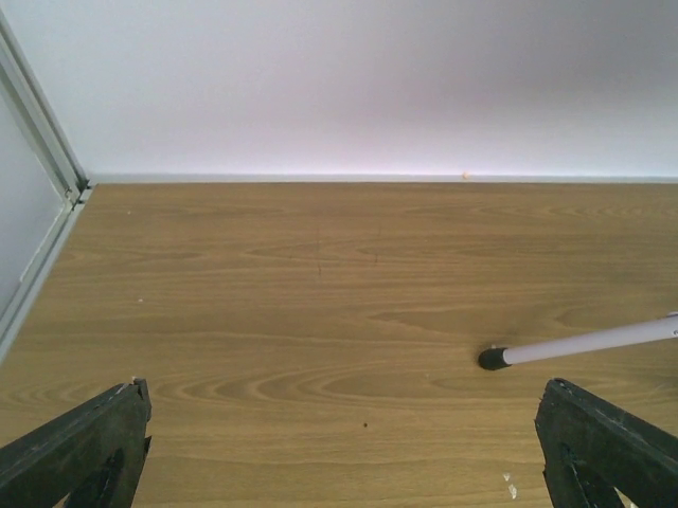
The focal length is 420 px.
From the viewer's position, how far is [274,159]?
56.2 centimetres

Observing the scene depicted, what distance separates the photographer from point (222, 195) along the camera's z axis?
0.535 m

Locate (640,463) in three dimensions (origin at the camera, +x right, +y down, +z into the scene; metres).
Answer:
(0.046, 0.031, 0.062)

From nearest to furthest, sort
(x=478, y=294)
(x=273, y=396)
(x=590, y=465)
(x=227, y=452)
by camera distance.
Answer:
(x=590, y=465) < (x=227, y=452) < (x=273, y=396) < (x=478, y=294)

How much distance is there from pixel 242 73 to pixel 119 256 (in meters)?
0.250

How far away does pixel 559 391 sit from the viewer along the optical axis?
0.085 m

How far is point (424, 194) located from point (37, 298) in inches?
18.08

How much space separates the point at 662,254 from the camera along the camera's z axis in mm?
496

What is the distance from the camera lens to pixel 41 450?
64mm

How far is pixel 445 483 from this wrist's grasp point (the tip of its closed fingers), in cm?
27.9

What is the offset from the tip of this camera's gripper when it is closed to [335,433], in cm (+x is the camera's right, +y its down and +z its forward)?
(-0.3, 11.1, 24.7)

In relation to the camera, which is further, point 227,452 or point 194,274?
point 194,274

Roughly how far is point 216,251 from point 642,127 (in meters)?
0.578

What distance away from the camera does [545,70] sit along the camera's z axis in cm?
48.9

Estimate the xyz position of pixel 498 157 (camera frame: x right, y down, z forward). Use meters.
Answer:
(0.224, -0.141, 0.577)

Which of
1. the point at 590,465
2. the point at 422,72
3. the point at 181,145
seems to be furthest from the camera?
the point at 181,145

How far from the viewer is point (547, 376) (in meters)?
0.384

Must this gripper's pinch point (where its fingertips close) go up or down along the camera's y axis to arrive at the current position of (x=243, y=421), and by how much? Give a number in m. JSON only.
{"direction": "down", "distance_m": 0.103}

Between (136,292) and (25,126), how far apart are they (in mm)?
252

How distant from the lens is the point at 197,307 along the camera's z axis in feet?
1.375

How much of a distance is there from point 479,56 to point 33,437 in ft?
1.732

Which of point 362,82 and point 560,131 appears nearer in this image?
point 362,82

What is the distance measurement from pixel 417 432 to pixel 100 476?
1.005 feet

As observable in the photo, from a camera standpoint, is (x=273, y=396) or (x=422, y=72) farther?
(x=422, y=72)

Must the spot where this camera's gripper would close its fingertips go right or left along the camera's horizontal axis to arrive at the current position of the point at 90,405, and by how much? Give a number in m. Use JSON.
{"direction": "left", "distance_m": 0.048}

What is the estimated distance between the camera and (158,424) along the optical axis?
0.342 metres

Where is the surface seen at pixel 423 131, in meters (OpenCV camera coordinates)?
(0.112, -0.165, 0.542)
